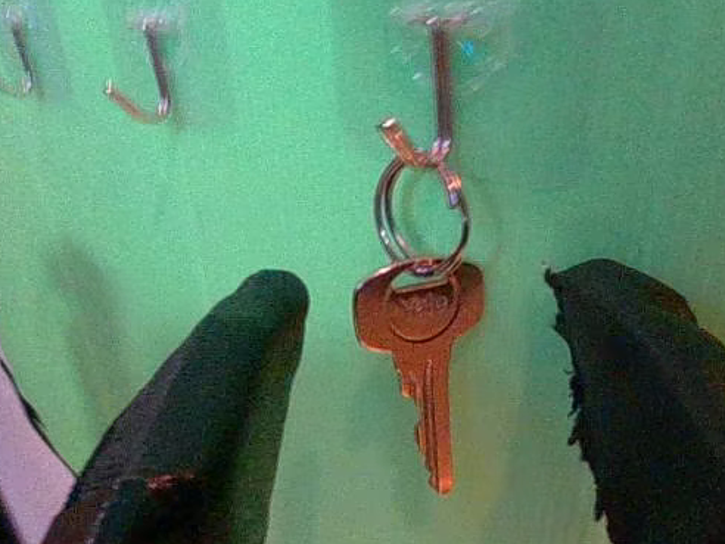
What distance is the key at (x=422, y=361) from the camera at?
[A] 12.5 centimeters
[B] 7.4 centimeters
A
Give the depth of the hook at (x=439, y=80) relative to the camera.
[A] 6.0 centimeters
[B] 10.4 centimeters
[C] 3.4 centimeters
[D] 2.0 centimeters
B
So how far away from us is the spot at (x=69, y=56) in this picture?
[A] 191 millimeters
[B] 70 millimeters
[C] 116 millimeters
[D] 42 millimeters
A
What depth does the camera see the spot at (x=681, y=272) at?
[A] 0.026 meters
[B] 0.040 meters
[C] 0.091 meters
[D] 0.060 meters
C
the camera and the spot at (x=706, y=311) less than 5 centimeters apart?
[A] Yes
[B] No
B
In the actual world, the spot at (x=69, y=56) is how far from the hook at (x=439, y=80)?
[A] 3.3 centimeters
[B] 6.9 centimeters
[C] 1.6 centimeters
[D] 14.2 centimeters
D
